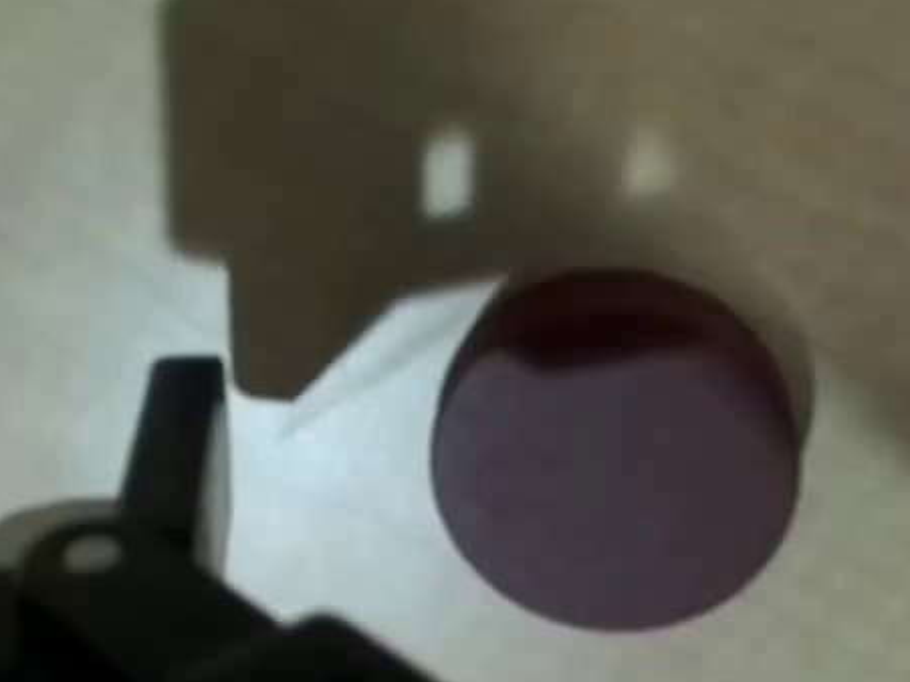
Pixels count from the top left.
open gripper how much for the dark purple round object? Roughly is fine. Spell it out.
Four centimetres
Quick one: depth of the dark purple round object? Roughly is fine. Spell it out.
Sixteen centimetres
